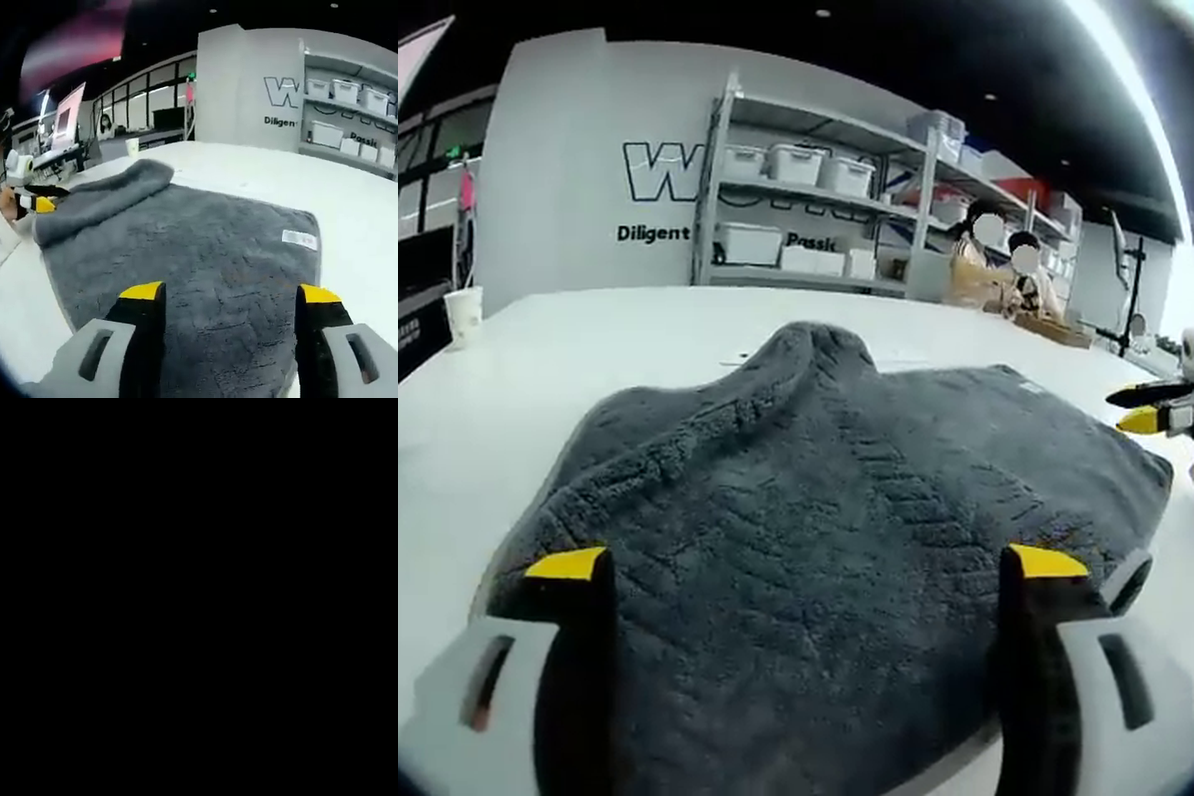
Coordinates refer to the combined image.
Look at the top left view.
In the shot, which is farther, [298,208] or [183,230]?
[298,208]

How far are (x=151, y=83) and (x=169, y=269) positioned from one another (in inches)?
193.10

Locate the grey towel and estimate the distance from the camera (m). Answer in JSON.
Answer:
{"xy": [190, 248], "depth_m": 0.217}

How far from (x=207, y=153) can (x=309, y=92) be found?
1715mm

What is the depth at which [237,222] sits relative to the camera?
0.858 ft

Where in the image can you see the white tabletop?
(381, 240)

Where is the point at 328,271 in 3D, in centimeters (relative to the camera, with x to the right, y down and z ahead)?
(15.2, 8.7, 15.4)

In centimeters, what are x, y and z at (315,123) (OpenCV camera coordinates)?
(132.4, -91.4, 159.1)

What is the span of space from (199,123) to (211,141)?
368 millimetres

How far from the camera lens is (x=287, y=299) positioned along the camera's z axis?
5.26 inches

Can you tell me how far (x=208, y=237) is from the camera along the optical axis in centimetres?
23.5

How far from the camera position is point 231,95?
2363 mm

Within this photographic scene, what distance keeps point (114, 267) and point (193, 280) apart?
101 mm

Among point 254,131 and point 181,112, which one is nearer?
point 254,131

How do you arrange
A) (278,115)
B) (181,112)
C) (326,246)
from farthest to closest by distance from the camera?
1. (181,112)
2. (278,115)
3. (326,246)

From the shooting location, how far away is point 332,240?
202 millimetres

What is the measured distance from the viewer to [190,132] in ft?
9.035

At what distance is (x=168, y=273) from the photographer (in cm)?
18.2

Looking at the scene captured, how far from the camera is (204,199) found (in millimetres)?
339
